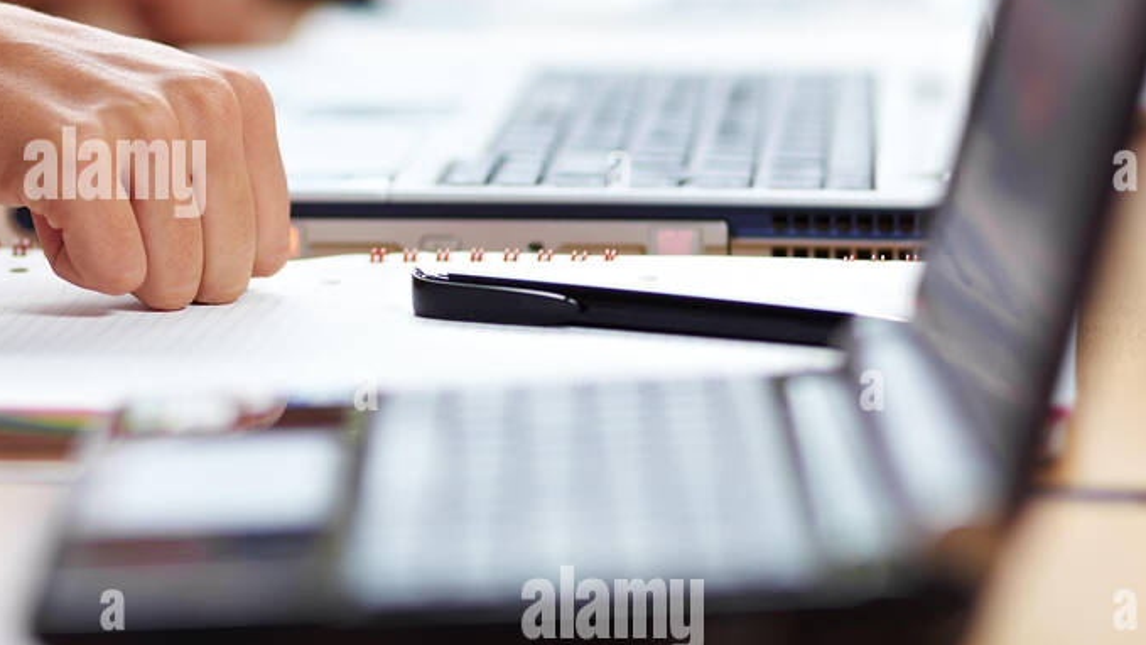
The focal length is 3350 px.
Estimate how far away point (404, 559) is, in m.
0.752
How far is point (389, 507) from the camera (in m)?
0.774
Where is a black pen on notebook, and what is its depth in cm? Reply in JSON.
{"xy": [618, 308], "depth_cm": 95.4}
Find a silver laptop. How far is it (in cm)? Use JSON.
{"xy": [638, 122], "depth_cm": 118.8}
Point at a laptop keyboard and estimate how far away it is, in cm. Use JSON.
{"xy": [616, 488], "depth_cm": 77.5}
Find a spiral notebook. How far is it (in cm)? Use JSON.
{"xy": [237, 357], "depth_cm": 93.8}
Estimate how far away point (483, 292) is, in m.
0.974
